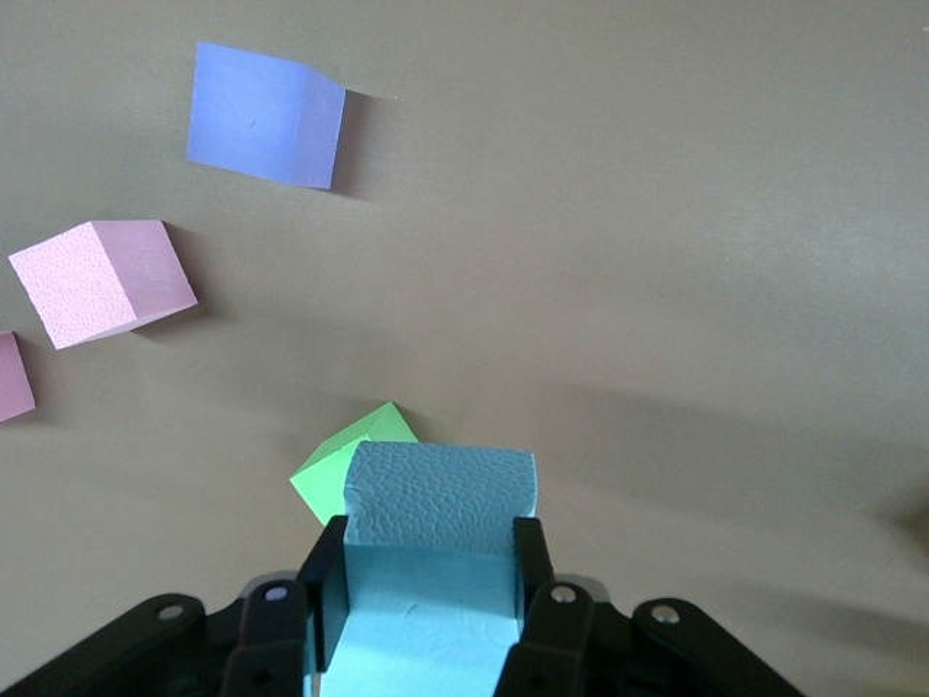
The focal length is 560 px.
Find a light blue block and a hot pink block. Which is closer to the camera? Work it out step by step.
Light blue block: at (266, 115), depth ~ 29.0 cm
Hot pink block: at (108, 276), depth ~ 32.0 cm
Compare the depths: 29.0 < 32.0
Closer to the camera: light blue block
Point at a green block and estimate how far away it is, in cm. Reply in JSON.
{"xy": [317, 479], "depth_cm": 33.8}
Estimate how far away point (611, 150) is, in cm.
33.0
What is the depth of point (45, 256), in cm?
32.1
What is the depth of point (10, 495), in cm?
44.4
